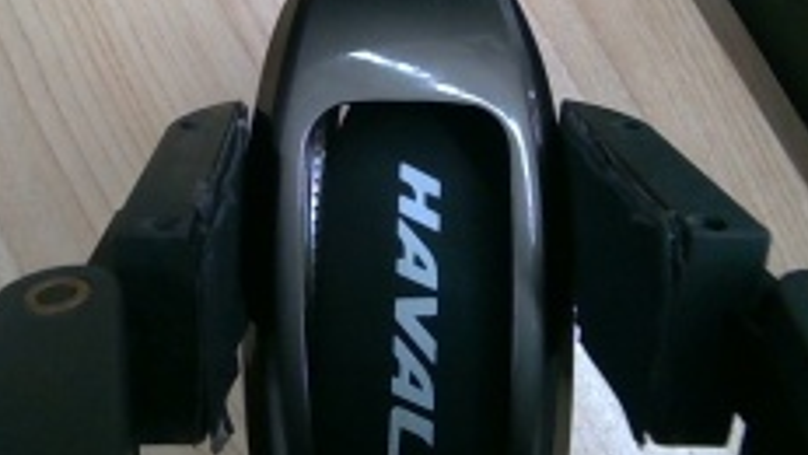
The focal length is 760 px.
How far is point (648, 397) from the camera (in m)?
0.075
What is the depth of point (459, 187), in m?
0.089
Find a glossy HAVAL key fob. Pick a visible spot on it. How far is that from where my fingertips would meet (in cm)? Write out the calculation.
Where the fingertips would meet: pixel (397, 177), depth ≈ 11.2 cm
Glossy HAVAL key fob: pixel (407, 351), depth ≈ 8.7 cm
Ahead = object depth − fingertip depth = 8.7 − 11.2 = -2.5 cm
Right of the fingertips ≈ -0.1 cm
Down from the fingertips ≈ 1.8 cm
Distance = √(ahead² + right² + down²) = √((-2.5)² + (-0.1)² + 1.8²) = 3.1 cm
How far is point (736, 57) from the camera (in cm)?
18.3
